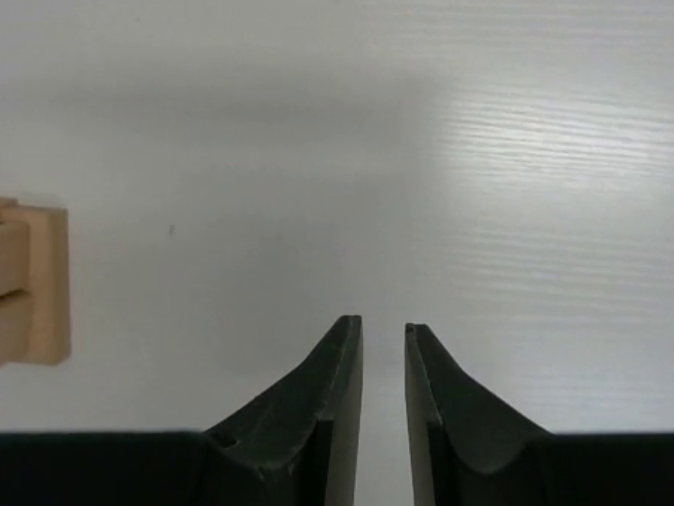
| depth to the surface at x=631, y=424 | 10.8 inches |
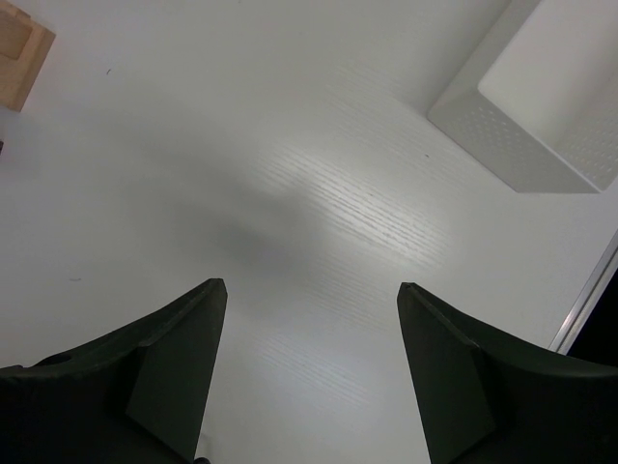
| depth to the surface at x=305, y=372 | 14.5 inches |
